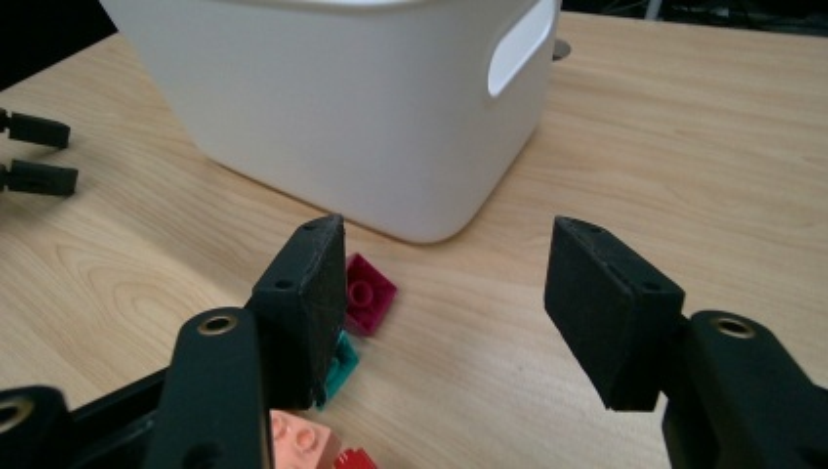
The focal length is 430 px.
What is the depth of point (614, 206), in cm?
26.6
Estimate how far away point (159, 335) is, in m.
0.25
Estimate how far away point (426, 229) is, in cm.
24.3
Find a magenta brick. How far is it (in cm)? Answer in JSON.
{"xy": [366, 292], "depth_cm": 22.7}
